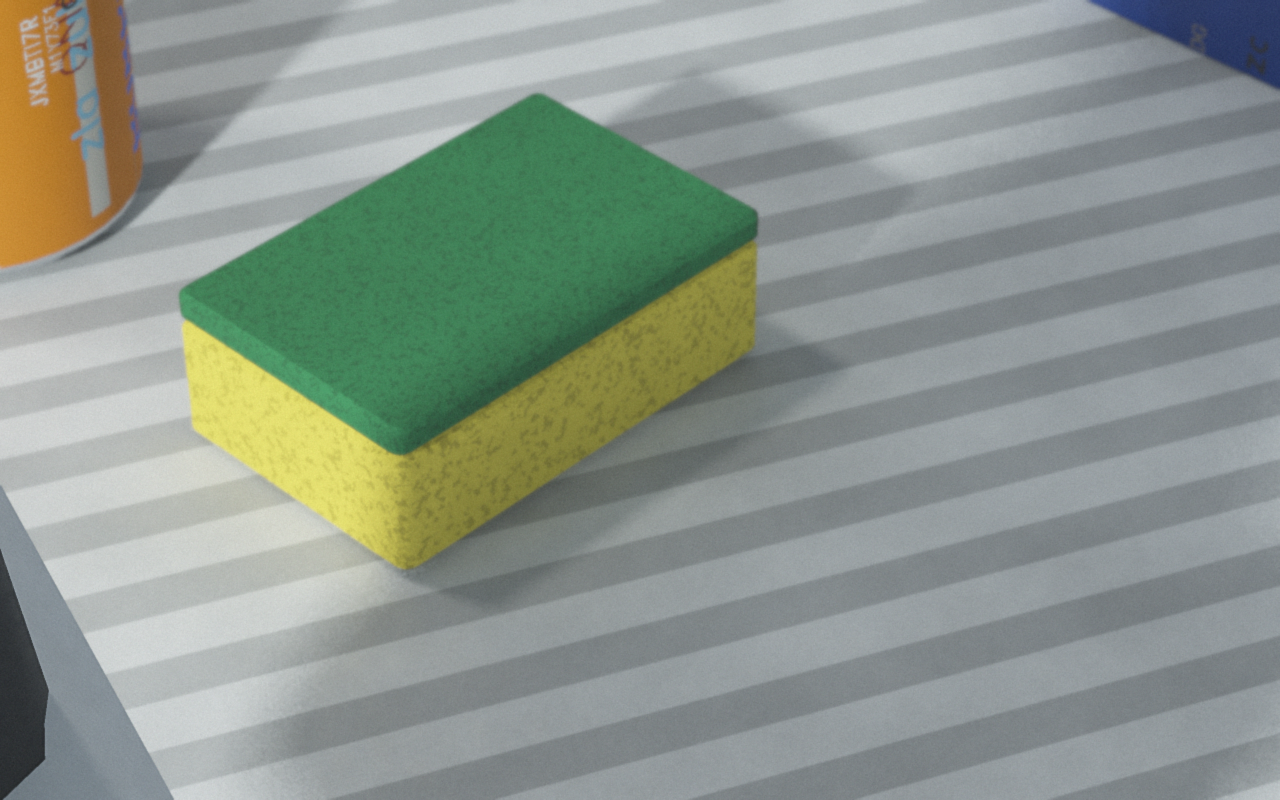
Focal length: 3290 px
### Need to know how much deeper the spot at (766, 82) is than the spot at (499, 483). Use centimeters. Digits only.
11.4

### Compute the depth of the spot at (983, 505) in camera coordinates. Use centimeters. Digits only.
57.1

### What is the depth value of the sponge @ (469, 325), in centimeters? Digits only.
55.9

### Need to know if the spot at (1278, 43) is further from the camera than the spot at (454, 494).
yes

